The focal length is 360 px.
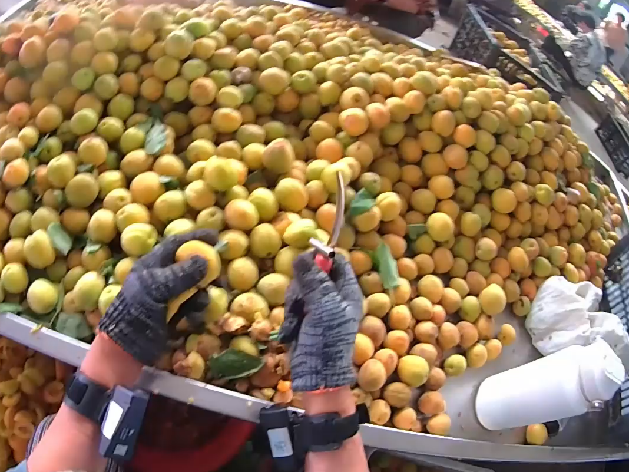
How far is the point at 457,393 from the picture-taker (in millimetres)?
505

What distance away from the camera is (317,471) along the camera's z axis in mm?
295

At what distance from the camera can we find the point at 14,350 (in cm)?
47.4

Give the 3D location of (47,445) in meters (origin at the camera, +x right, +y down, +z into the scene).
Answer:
(-0.239, 0.193, 0.225)

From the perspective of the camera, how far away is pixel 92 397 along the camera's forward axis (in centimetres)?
25.5

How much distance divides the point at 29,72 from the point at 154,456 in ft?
2.574

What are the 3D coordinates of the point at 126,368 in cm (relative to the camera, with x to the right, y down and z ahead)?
(-17.0, 12.1, 28.3)

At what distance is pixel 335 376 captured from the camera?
0.307 meters

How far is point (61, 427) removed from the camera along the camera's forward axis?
237 mm

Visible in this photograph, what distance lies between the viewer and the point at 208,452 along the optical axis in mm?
577

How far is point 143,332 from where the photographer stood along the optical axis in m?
0.291

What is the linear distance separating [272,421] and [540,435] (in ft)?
1.647

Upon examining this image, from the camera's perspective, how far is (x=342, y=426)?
301 mm

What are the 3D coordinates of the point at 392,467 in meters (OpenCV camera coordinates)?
(0.183, 0.448, 0.613)
